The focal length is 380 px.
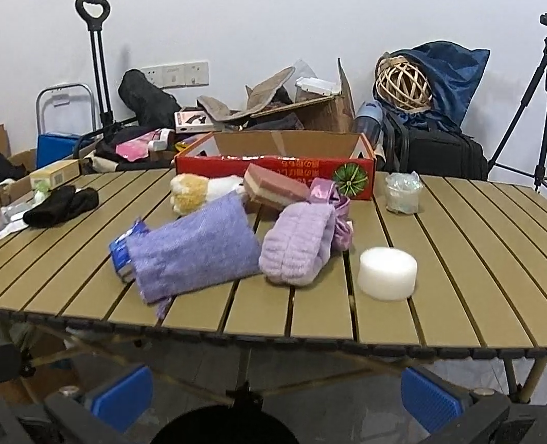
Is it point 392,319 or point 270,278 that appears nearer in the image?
point 392,319

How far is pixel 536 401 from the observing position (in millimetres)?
738

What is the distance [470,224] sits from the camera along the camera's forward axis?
1.767 ft

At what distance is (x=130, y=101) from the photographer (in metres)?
1.24

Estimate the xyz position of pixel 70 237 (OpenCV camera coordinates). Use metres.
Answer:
(-0.311, 0.014, 0.529)

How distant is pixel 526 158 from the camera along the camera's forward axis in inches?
49.23

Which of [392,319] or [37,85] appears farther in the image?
[37,85]

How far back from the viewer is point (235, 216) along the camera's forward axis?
1.332ft

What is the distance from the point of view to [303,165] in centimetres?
60.6

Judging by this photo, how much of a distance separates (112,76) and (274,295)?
4.297 ft

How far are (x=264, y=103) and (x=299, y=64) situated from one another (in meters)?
0.24

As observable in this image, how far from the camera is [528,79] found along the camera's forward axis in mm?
1156

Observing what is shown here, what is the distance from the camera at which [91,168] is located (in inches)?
37.71

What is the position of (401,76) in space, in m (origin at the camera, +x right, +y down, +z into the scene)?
(0.391, -0.466, 1.088)

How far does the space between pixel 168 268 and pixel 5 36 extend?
5.426ft

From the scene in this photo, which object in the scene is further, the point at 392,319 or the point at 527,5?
the point at 527,5

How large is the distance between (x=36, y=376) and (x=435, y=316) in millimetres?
669

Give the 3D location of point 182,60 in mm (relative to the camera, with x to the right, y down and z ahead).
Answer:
(-329, -599, 1290)

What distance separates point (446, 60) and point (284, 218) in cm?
96.9

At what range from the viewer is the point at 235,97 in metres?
1.33

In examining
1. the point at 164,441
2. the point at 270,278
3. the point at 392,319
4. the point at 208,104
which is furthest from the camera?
the point at 208,104

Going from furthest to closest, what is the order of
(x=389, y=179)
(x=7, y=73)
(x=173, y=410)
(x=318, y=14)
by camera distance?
(x=7, y=73)
(x=318, y=14)
(x=173, y=410)
(x=389, y=179)

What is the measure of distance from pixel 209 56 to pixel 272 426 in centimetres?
121.4
